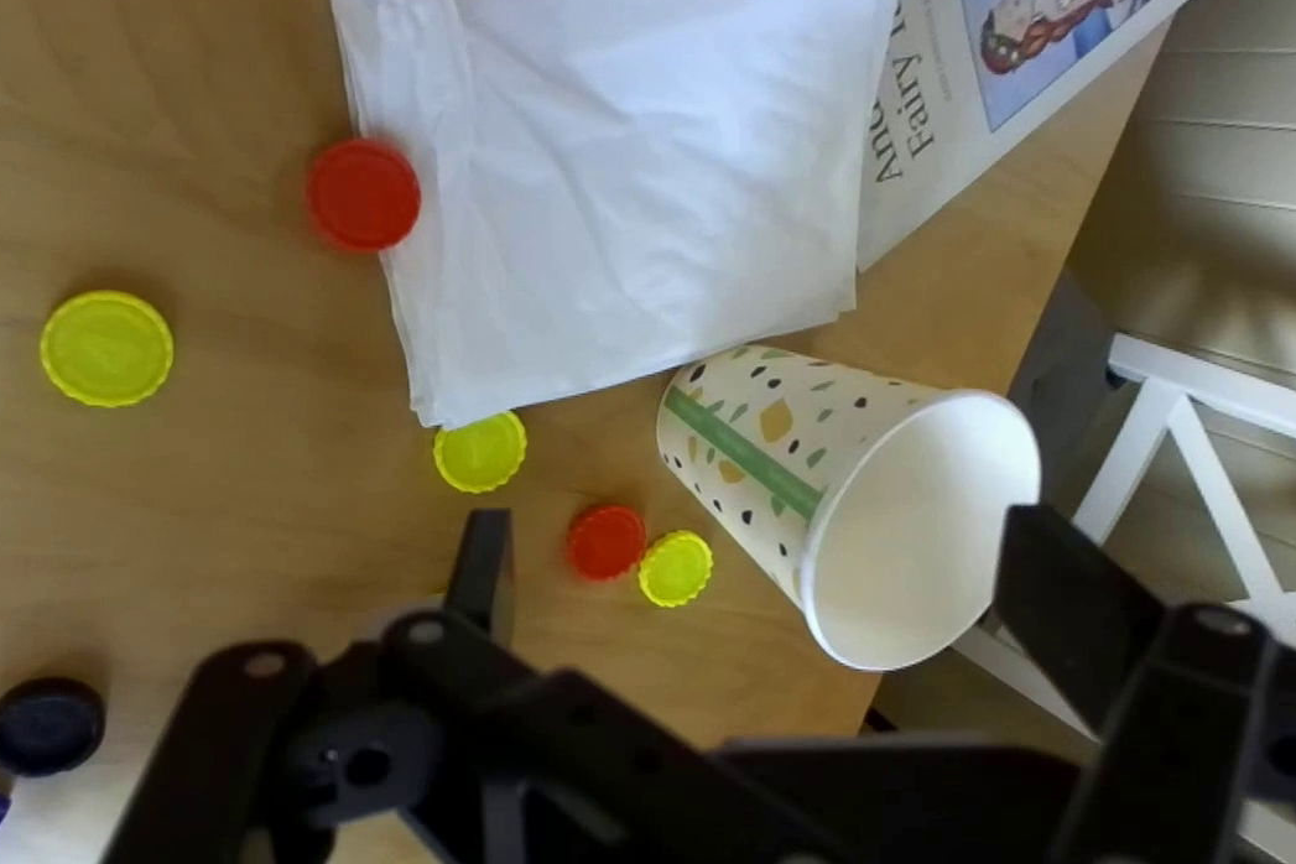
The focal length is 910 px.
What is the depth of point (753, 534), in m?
0.279
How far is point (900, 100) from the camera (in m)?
0.309
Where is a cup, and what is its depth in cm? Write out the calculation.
Location: (874, 513)
Opposite edges: (811, 632), (865, 371)
Apparent span = sqrt((865 - 811)**2 + (632 - 371)**2) = 267 px
True span ~ 7.8 cm
Depth = focal length * true span / apparent span = 910 * 7.8 / 267 = 26.6 cm
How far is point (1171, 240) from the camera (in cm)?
109.3
